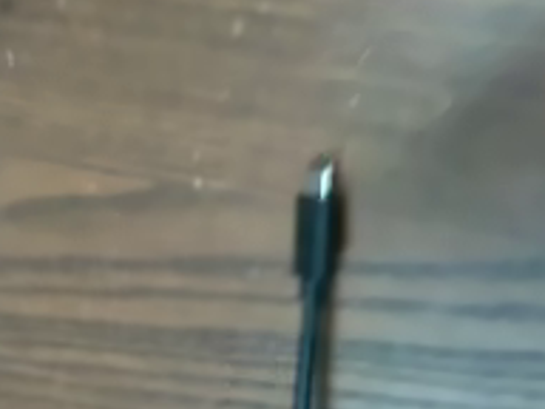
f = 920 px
farther from viewpoint point (154, 373) vs point (404, 12)	point (154, 373)
point (506, 407) range from camera (centimetres)	23
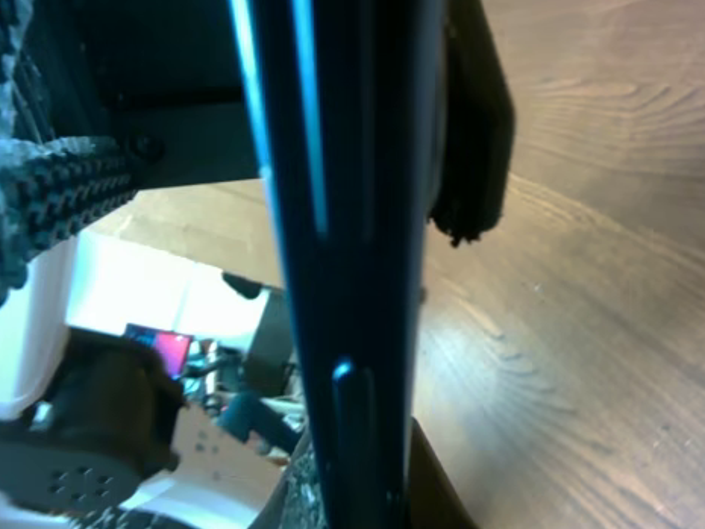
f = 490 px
farther from viewpoint point (184, 288) vs point (432, 252)	point (184, 288)
point (164, 47) range from camera (centimetres)	11
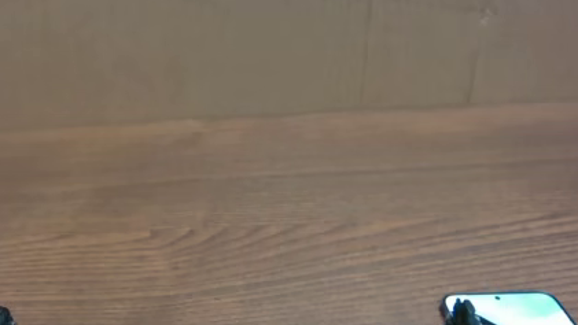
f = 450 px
farther from viewpoint the plain wall at (210, 23) vs point (289, 324)	plain wall at (210, 23)
point (28, 124) range from camera (centimetres)	61
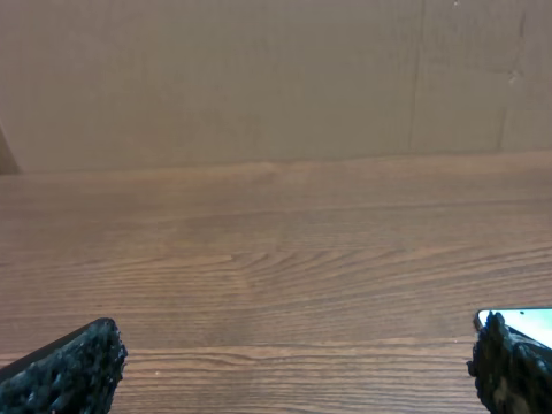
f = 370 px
farther from viewpoint point (124, 30) vs point (260, 299)	point (124, 30)
the brown cardboard wall at (281, 79) range from camera (centimetres)	57
